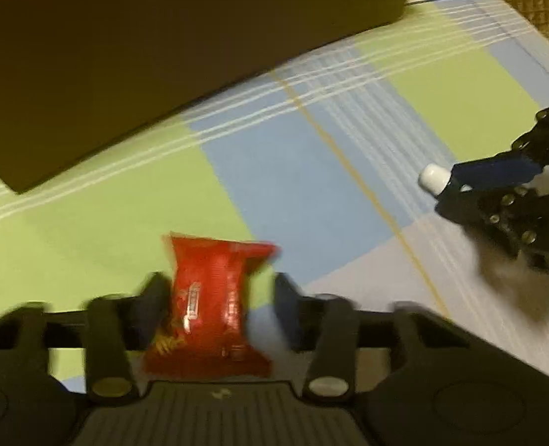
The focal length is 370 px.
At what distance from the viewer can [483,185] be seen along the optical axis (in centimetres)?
18.2

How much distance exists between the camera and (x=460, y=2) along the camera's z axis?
33.1 centimetres

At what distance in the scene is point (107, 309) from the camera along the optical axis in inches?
3.54

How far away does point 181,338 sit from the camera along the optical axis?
13.4cm

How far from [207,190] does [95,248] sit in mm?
67

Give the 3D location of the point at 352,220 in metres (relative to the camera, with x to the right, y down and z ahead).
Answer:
(0.042, -0.001, 0.197)

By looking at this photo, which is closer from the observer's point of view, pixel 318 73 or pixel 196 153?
pixel 196 153

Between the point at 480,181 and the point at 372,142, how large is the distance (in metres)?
0.07

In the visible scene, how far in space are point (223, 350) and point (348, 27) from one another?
239 millimetres

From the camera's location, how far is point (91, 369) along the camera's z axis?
0.06 meters

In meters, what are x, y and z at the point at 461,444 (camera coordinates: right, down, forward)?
(0.032, 0.036, 0.047)

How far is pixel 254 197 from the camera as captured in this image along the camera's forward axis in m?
0.20

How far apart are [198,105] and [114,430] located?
20.1cm

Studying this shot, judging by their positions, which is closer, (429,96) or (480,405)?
(480,405)

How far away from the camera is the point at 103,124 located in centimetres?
17.8

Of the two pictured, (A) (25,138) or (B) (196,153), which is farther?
(B) (196,153)

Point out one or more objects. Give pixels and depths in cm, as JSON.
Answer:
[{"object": "red snack packet", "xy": [212, 301], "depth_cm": 13.9}]

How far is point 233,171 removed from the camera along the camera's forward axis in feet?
0.66
